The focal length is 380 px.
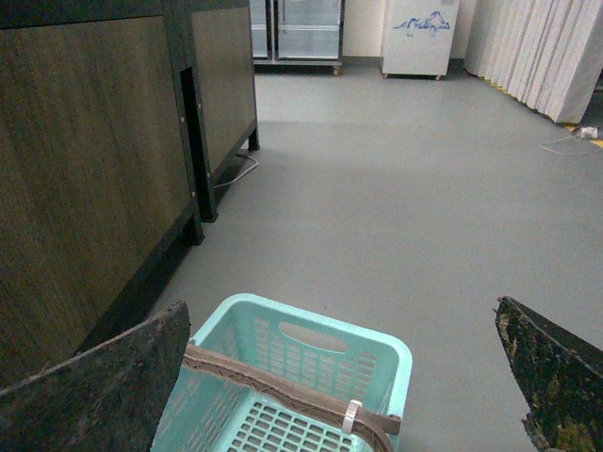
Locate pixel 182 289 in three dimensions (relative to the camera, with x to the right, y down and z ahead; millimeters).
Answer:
(-264, 130, 833)

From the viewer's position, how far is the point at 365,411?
298mm

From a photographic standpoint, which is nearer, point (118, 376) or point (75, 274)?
point (118, 376)

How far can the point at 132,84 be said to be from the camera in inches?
26.58

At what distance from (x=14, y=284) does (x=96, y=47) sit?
1.212 ft

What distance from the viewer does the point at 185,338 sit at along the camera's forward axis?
9.5 centimetres

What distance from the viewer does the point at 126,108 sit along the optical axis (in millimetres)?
661

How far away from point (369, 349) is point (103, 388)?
473 mm

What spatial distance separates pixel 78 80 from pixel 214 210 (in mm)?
558

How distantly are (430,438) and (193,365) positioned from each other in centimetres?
35.4

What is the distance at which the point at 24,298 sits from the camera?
1.501 ft

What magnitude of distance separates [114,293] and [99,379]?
2.062 feet

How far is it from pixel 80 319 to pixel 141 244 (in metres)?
0.203

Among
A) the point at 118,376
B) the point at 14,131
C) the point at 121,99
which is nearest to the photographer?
the point at 118,376

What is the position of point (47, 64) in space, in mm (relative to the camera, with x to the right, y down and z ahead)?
(-328, -215, 481)

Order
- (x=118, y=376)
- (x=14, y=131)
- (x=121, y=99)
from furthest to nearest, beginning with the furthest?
(x=121, y=99)
(x=14, y=131)
(x=118, y=376)

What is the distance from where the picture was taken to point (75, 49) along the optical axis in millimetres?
528

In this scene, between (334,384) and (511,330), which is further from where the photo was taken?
(334,384)

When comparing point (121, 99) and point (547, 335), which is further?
point (121, 99)

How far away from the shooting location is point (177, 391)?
0.475 meters

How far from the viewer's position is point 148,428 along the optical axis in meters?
0.080

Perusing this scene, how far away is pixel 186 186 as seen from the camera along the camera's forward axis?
93.1cm

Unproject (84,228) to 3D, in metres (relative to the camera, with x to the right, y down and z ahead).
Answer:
(-0.325, -0.004, 0.560)
